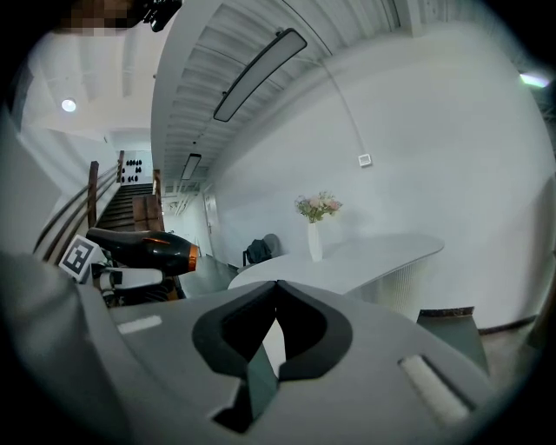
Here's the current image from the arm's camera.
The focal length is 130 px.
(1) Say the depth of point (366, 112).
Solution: about 2.5 feet
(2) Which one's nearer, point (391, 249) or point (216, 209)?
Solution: point (391, 249)
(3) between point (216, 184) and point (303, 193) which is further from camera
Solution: point (216, 184)
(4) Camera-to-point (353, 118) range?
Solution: about 2.8 feet
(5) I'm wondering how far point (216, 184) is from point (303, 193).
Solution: about 7.7 feet
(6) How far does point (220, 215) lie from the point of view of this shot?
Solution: about 9.5 feet
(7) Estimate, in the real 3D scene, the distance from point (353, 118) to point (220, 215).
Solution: about 9.6 feet
